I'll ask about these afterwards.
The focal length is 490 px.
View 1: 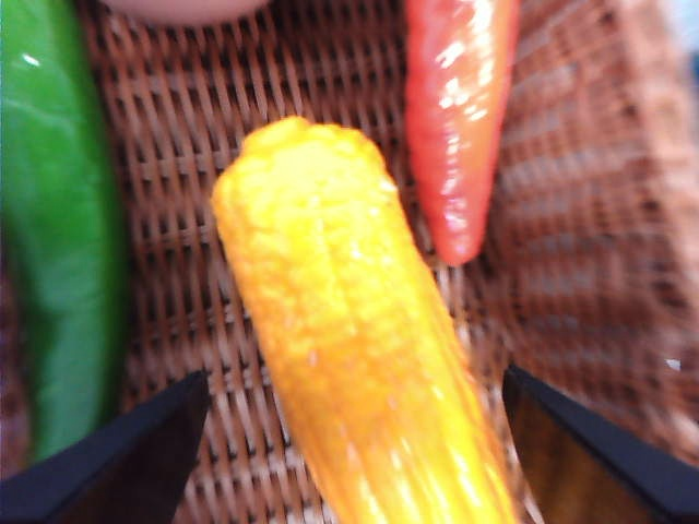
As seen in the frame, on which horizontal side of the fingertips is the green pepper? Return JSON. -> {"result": "left"}
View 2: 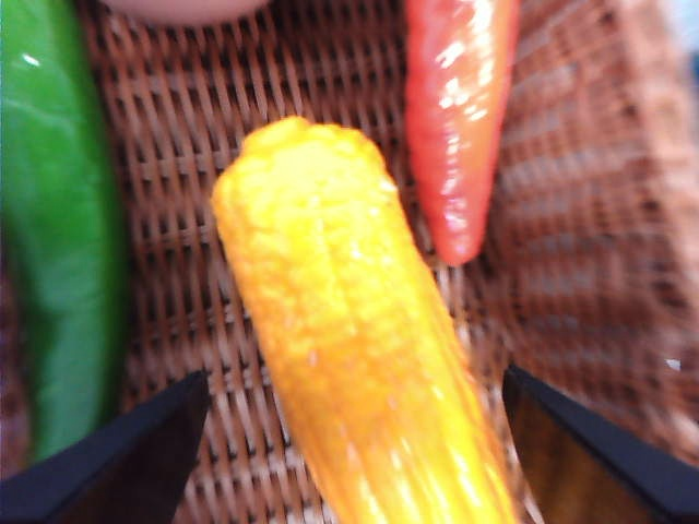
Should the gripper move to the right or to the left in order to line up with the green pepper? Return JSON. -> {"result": "left"}
